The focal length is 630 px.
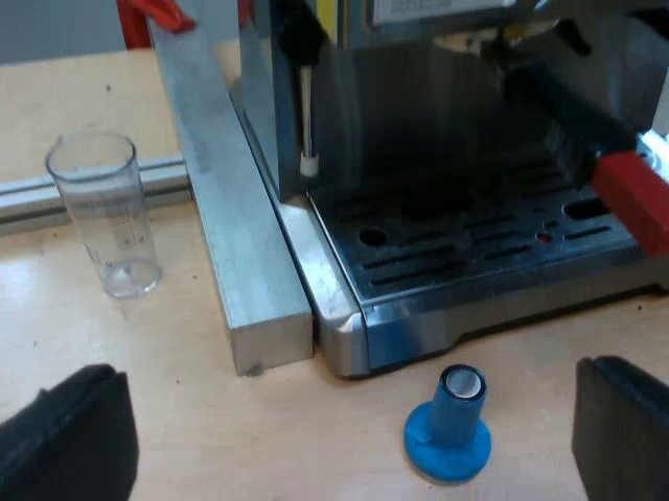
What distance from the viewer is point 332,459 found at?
372mm

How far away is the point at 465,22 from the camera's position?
0.894 feet

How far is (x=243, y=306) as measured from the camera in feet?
1.274

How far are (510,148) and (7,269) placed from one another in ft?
1.278

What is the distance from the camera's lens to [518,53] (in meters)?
0.317

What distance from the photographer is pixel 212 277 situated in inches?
17.25

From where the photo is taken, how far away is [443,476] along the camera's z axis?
35.8 centimetres

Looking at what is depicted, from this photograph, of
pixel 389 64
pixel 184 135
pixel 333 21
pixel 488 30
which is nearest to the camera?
pixel 333 21

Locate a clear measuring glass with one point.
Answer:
(105, 214)

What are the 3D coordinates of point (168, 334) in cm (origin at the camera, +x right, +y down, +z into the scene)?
(-11.9, 4.7, 43.4)

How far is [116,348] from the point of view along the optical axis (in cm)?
42.5

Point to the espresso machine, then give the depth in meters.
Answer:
[470,251], 0.419 meters

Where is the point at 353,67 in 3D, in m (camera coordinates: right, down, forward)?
(0.007, -0.123, 0.392)

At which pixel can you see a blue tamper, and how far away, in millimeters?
[452, 423], 340 millimeters

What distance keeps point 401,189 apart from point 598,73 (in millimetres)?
167

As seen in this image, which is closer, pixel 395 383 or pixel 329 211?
pixel 395 383

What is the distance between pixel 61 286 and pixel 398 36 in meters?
0.320

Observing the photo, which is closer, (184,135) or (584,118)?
(584,118)

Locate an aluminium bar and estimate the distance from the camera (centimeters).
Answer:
[235, 240], 42.8 centimeters

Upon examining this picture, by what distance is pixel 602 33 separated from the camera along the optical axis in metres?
0.440

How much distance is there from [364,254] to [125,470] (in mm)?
306
